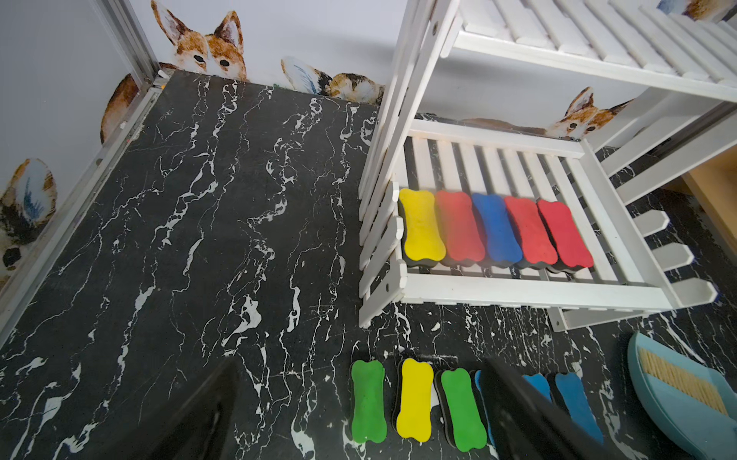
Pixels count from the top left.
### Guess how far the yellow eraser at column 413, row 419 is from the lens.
27.9 centimetres

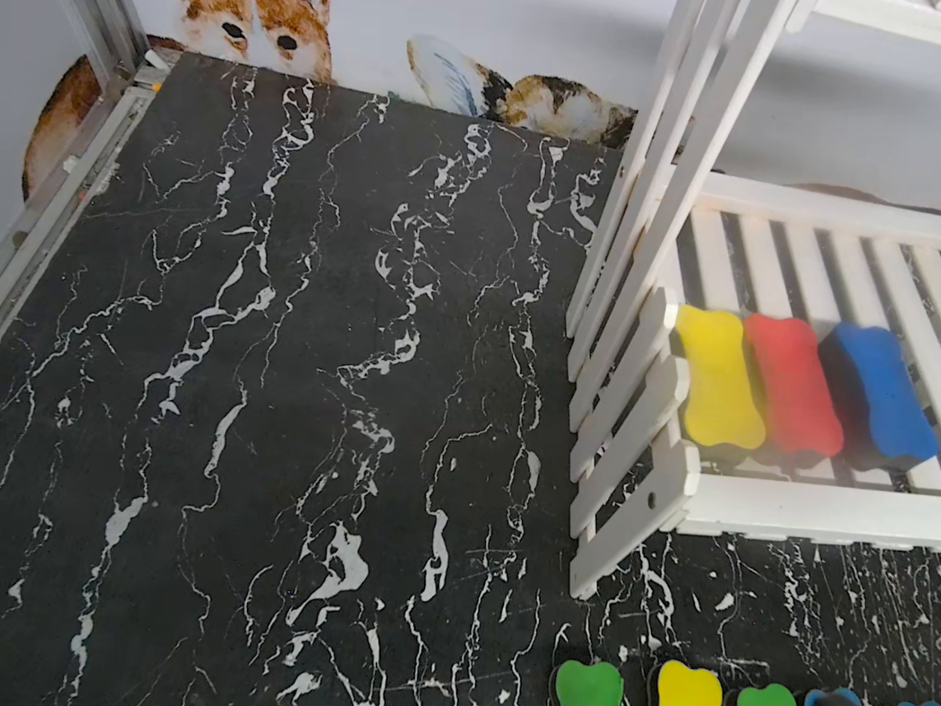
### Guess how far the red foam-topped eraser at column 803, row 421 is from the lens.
24.5 centimetres

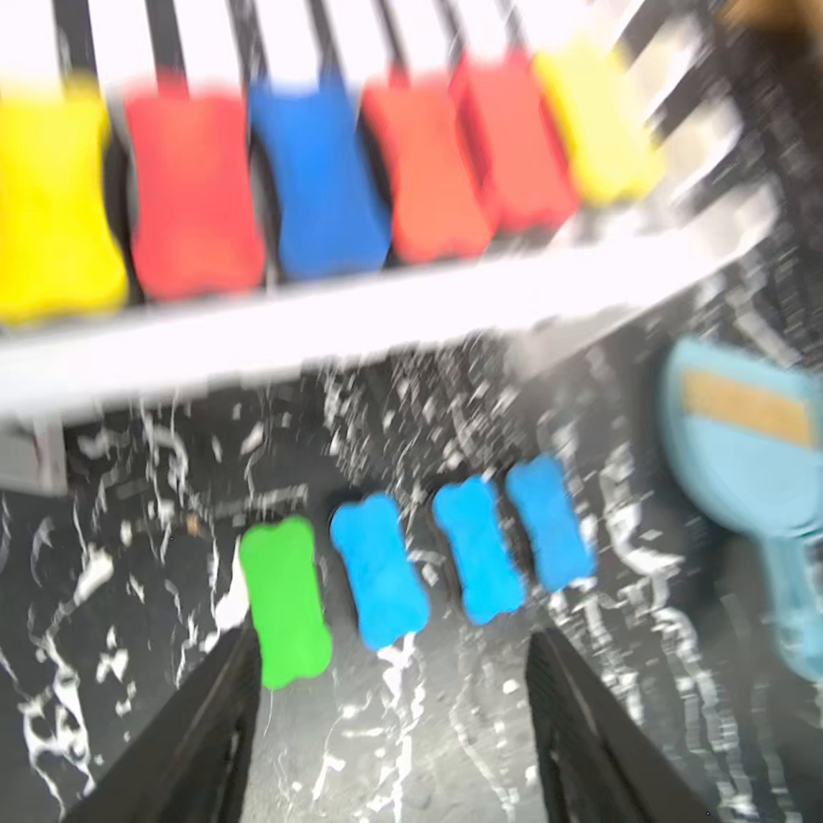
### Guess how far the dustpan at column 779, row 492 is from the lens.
33.6 centimetres

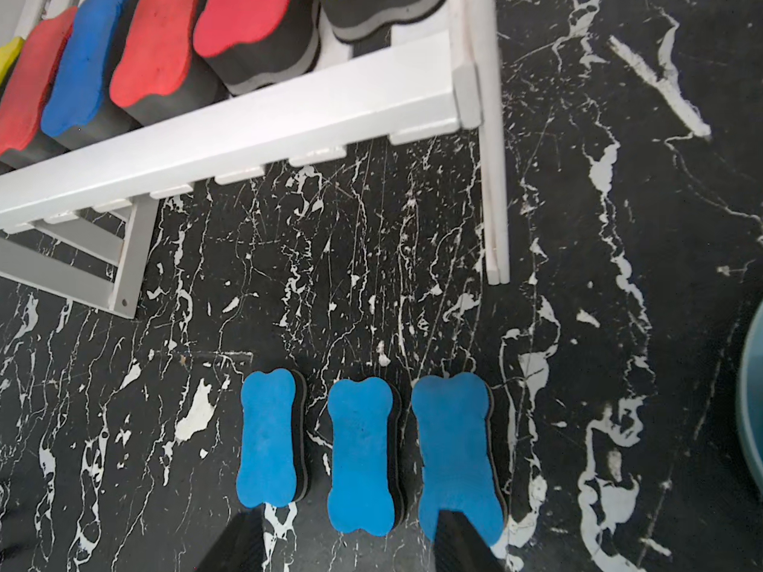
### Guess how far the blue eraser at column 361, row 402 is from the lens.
21.8 centimetres

